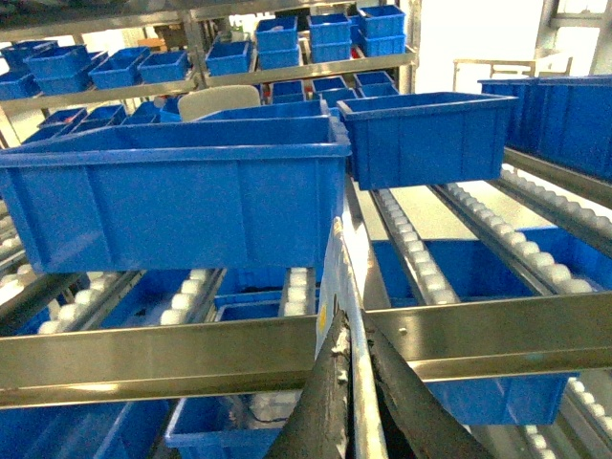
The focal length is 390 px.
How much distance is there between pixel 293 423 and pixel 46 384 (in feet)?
1.64

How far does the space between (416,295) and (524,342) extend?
13.9cm

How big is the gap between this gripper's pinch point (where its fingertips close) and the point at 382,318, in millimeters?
313

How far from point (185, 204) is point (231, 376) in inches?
8.86

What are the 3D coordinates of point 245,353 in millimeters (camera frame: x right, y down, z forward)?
(-76, 121, 413)

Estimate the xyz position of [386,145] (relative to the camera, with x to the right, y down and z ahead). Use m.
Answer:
(0.149, -0.201, 0.820)

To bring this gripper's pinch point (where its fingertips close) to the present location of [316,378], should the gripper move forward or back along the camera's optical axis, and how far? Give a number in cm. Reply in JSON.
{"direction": "back", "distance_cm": 2.7}

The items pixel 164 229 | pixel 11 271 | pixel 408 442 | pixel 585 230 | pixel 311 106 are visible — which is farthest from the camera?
pixel 311 106

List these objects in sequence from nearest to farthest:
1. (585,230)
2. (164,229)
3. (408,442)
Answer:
1. (408,442)
2. (164,229)
3. (585,230)

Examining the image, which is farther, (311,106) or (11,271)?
(311,106)

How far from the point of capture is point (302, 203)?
1.640 feet

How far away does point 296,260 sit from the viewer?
0.54 meters

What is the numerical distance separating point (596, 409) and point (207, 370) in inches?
37.49

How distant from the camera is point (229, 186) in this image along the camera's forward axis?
1.610ft

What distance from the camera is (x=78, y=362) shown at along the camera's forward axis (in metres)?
0.42

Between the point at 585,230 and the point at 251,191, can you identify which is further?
the point at 585,230

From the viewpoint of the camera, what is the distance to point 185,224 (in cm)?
51.7

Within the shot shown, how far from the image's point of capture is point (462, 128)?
0.81 meters

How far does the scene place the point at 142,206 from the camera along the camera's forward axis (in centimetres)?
50.8

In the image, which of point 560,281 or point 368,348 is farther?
point 560,281

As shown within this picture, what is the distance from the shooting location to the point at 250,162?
0.48 m

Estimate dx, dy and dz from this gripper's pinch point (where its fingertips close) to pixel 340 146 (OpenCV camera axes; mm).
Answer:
(21, -135, 364)

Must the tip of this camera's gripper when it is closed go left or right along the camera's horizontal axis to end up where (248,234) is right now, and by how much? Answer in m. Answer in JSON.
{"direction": "left", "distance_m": 0.100}

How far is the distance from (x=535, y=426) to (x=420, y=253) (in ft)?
2.03

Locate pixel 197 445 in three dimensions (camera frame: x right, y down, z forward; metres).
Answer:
(-0.222, 0.384, 0.722)

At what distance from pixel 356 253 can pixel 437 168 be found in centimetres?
41.2

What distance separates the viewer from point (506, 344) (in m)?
0.41
